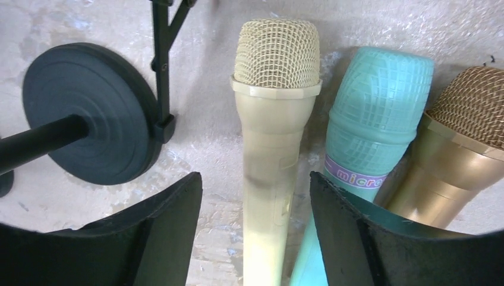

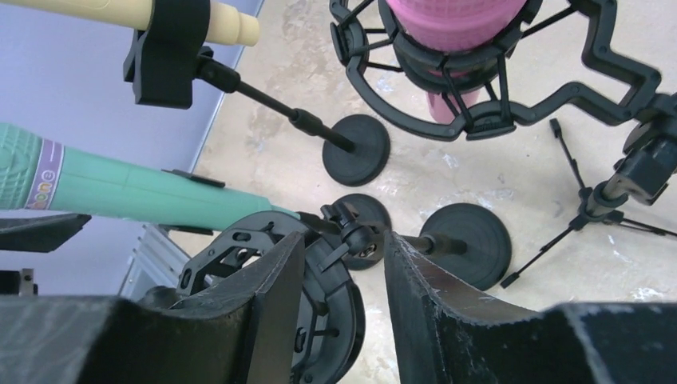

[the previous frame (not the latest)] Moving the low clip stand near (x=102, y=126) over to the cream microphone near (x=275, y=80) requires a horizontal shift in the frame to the right.
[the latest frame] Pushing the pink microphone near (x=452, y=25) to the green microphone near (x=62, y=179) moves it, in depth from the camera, farther
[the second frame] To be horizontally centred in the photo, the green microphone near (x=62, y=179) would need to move right.
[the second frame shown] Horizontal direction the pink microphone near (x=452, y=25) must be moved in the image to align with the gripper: left.
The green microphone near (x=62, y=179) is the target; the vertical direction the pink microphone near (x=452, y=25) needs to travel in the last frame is down.
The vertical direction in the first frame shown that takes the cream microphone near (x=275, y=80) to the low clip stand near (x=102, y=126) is down.
